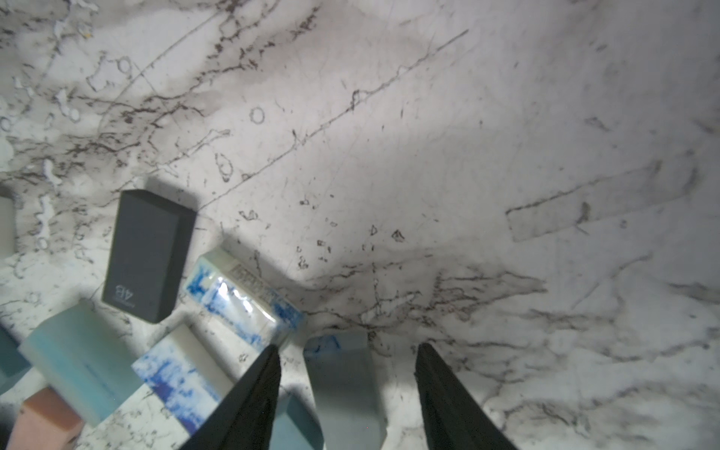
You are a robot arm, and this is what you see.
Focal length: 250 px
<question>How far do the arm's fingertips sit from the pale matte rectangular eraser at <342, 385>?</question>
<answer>0.011m</answer>
